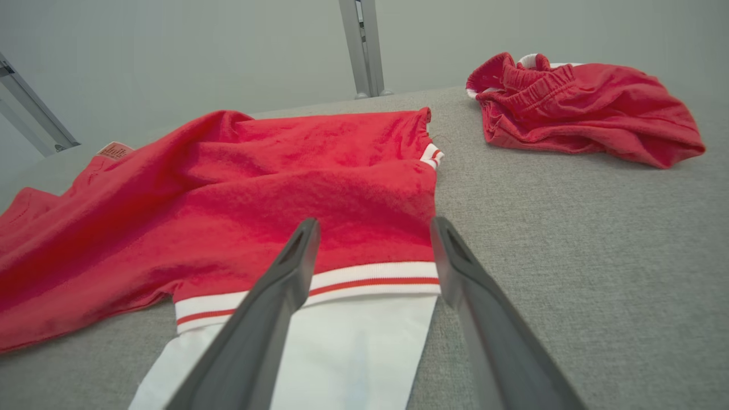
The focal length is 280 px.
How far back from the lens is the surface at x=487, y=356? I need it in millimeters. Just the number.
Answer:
62
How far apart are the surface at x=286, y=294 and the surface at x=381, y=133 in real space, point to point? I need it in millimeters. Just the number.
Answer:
183
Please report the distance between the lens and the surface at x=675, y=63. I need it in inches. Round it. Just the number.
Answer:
24
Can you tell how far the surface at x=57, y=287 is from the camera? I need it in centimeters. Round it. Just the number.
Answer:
20
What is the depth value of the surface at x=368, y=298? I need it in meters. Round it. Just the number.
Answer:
0.16
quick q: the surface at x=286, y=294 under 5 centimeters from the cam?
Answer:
no
